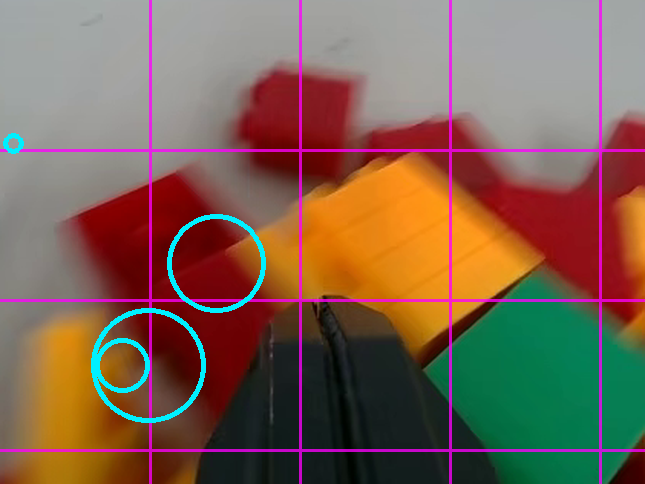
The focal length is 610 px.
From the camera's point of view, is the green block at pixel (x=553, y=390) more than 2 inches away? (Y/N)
Y
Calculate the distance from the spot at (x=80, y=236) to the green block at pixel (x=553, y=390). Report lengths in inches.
3.8 inches
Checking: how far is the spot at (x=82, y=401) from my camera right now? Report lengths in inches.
3.7 inches
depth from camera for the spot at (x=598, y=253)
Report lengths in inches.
5.0 inches
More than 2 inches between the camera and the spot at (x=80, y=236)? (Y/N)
Y
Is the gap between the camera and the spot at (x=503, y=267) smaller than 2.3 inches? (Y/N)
N
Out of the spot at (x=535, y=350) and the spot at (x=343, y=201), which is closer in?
the spot at (x=535, y=350)
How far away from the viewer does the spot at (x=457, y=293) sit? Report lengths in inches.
4.5 inches
